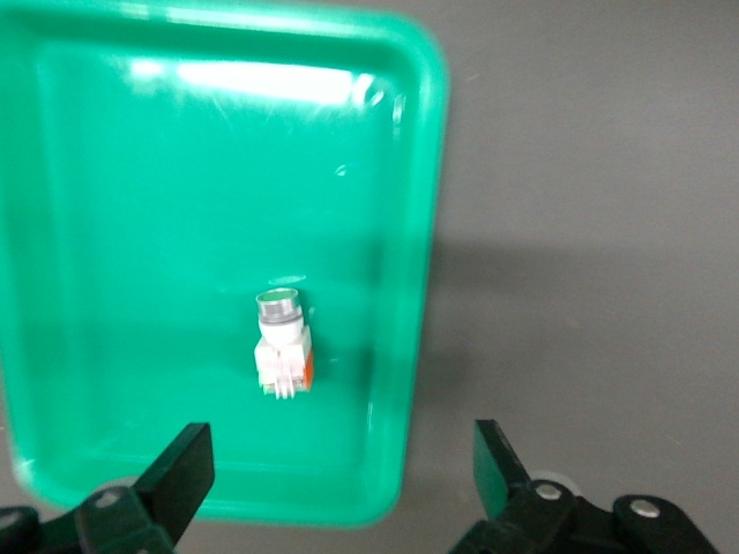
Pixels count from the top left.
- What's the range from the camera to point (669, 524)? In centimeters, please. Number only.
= 9.2
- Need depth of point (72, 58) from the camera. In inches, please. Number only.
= 10.4
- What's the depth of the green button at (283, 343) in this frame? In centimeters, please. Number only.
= 27.9
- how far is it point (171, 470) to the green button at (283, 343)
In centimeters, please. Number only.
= 15.9
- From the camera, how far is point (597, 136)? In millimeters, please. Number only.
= 279
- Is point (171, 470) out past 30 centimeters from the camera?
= no
